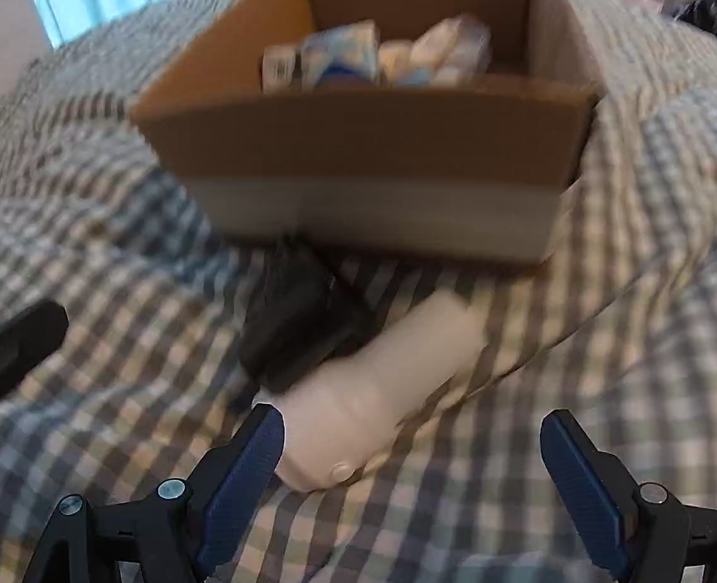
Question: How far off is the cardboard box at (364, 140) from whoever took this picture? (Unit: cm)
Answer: around 12.6 centimetres

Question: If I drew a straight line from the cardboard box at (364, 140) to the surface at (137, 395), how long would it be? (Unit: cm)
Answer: around 15.5 centimetres

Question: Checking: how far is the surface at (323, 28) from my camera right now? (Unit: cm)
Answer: around 28.9 centimetres

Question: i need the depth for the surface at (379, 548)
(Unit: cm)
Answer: around 12.6 centimetres

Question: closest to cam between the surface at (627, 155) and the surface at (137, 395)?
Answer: the surface at (137, 395)

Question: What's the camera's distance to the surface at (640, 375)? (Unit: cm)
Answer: around 12.7 centimetres

